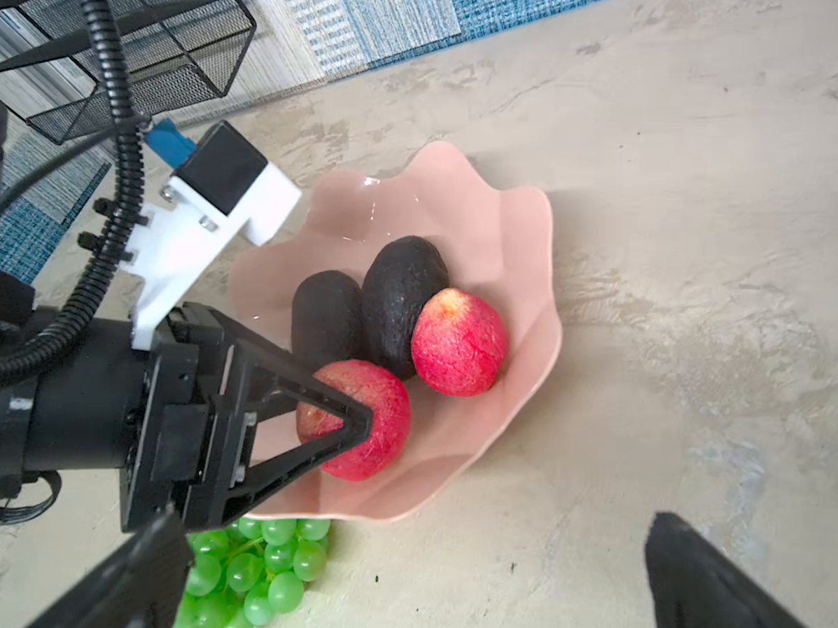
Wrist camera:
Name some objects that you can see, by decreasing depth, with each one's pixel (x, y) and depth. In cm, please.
1. pink bowl: [495, 246], 31.8 cm
2. black avocado: [327, 323], 31.0 cm
3. black avocado: [408, 271], 29.9 cm

